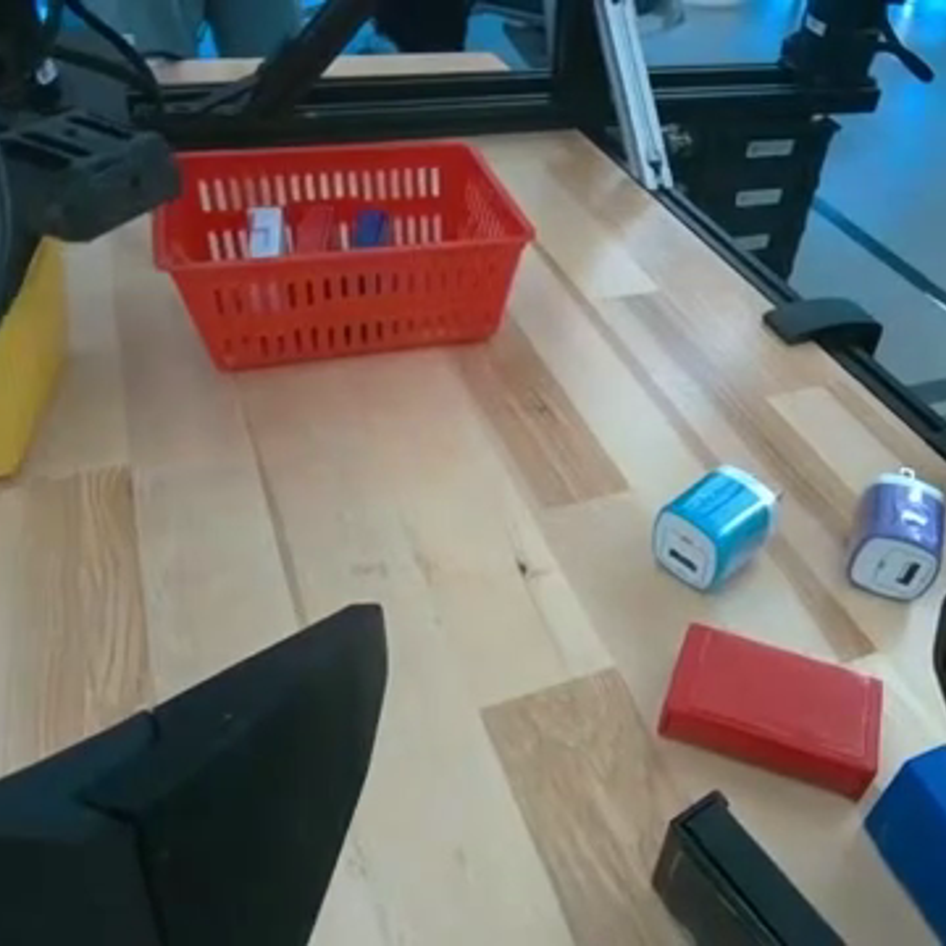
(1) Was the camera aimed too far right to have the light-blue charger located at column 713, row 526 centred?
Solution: no
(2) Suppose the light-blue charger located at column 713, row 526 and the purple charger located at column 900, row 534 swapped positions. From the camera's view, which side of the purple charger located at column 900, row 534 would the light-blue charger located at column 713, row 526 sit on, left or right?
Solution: right
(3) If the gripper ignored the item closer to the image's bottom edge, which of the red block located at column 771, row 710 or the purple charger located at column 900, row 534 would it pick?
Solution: the purple charger
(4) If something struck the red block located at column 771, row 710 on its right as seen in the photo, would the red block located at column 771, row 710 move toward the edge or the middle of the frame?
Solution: the middle
